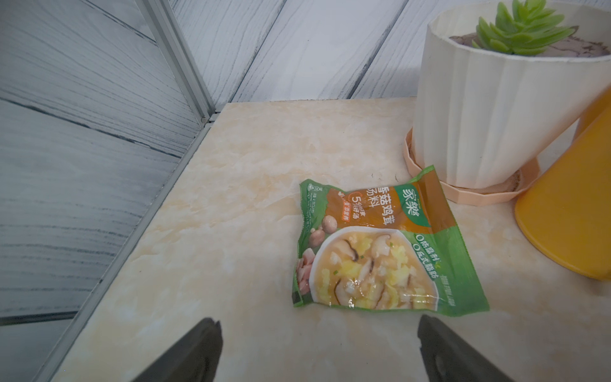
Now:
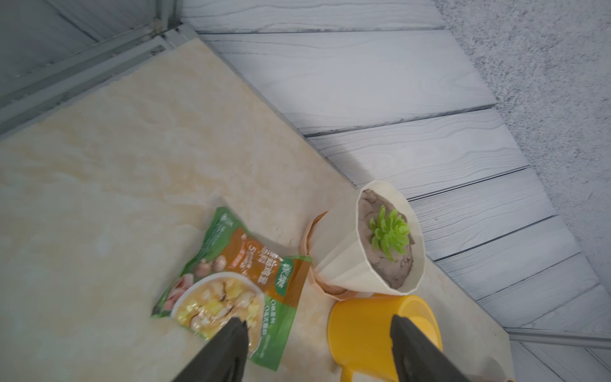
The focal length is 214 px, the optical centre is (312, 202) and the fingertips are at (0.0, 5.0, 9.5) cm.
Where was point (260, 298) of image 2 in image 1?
[399, 236]
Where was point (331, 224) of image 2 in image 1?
[427, 103]
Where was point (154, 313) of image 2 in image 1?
[295, 301]
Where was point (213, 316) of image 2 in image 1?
[356, 280]
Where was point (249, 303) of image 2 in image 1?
[388, 247]
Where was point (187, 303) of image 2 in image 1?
[320, 276]
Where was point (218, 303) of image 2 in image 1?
[354, 263]
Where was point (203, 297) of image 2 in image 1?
[332, 262]
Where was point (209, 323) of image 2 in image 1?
[357, 289]
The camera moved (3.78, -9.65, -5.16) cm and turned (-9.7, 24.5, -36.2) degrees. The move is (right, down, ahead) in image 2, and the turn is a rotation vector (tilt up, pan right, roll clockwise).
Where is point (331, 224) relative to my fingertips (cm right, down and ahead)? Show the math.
In image 1: (427, 103)
Lens distortion: small
Without the rotation = (427, 103) rotated by (9.7, -24.5, 36.2) degrees = (376, 133)
Disparity in y = 133 − 224 = -91 px
Pixels from centre = 133 − 202 = -69 px
Depth = (focal length × move down − pixels from centre × move ahead) / disparity = (214 × (-9.65) − (-69) × (-5.16)) / (-91) = (-2065.1 − 356.04) / (-91) = -2421.14 / (-91) = 26.6 cm
Right of the camera = (x − centre x) × depth / focal length = (331 − 312) × 26.6 / 214 = 2.4 cm
Down from the camera = (y − centre y) × depth / focal length = (224 − 202) × 26.6 / 214 = 2.7 cm
Offset = (right, down, depth) − fingertips = (2.4, 2.7, 26.6) − (0.0, 5.0, 9.5) = (2.4, -2.3, 17.1) cm
Between the fingers? no
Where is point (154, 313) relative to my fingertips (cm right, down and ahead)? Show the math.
In image 1: (295, 301)
Lens distortion: small
Without the rotation = (295, 301) rotated by (9.7, -24.5, 36.2) degrees = (148, 213)
Disparity in y = 213 − 313 = -100 px
Pixels from centre = 213 − 202 = 11 px
Depth = (focal length × move down − pixels from centre × move ahead) / disparity = (214 × (-9.65) − 11 × (-5.16)) / (-100) = (-2065.1 − (-56.76)) / (-100) = -2008.34 / (-100) = 20.1 cm
Right of the camera ≈ -14.9 cm
Down from the camera ≈ 9.7 cm
Offset = (right, down, depth) − fingertips = (-14.9, 9.7, 20.1) − (0.0, 5.0, 9.5) = (-14.9, 4.7, 10.6) cm
Between the fingers? no
